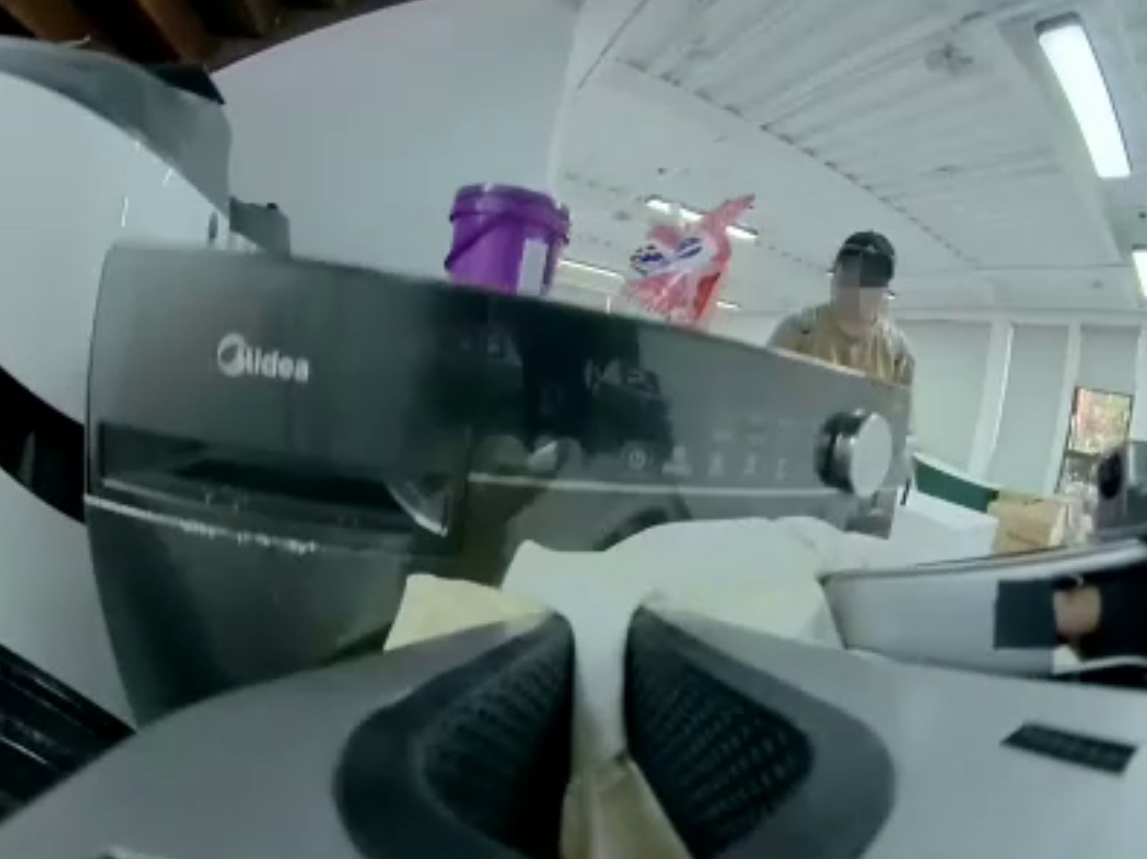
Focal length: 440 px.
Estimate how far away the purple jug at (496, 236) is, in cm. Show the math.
Actual size ≈ 14.2 cm
Edges: (451, 231), (564, 245)
Size in the image = √((564 - 451)² + (245 - 231)²) = 114 px
Depth = focal length × actual size / size in the image = 440 × 14.2 / 114 = 54.8 cm
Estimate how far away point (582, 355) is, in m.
0.213
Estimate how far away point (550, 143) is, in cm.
156.6
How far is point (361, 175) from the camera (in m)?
1.302
